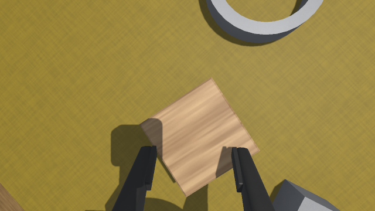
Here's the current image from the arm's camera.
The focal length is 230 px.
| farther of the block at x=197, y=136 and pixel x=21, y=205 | pixel x=21, y=205 |
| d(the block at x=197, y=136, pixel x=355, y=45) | 0.163 m |
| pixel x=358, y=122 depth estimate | 0.198 m |
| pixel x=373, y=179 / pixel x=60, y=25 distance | 0.310 m |
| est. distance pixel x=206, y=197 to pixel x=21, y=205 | 0.174 m |
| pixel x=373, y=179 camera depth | 0.197 m |
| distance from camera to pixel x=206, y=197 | 0.206 m |
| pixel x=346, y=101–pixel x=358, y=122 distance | 0.021 m |
